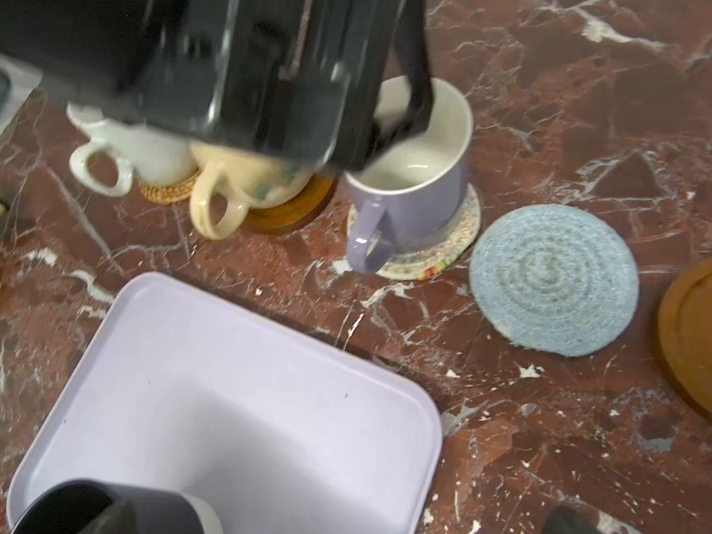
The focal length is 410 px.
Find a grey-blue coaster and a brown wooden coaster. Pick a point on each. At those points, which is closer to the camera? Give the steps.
Grey-blue coaster: at (553, 265), depth: about 29.1 cm
Brown wooden coaster: at (278, 219), depth: about 36.5 cm
Depths: 29.1 < 36.5
Closer: grey-blue coaster
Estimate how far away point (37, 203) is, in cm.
48.5
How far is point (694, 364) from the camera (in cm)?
24.5
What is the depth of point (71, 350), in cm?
39.0
